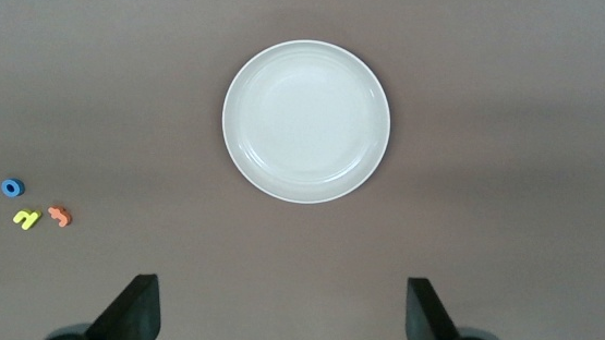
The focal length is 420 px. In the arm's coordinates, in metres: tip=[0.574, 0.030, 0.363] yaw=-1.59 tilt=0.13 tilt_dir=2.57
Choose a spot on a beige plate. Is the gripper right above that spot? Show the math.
Beige plate: pixel (304, 121)
Where the gripper would land: (323, 114)
Gap right in the image: about -0.023 m
Gap up in the image: about -0.008 m
Image right, in the arm's axes = (cos(yaw), sin(yaw)) = (cos(-1.59), sin(-1.59)) = (-0.019, -1.000)
Image up, in the arm's axes = (-sin(yaw), cos(yaw)) = (1.000, -0.019)
Move = gap right * image right + gap up * image up = -0.023 * (-0.019, -1.000) + (-0.008) * (1.000, -0.019) = (-0.008, 0.023) m
New position = tip + move = (0.574, 0.030) + (-0.008, 0.023) = (0.566, 0.053) m
Length of the move = sqrt((-0.008)^2 + 0.023^2) = 0.024 m
Lined up (within 0.02 m)? 0.024 >= 0.02, so no
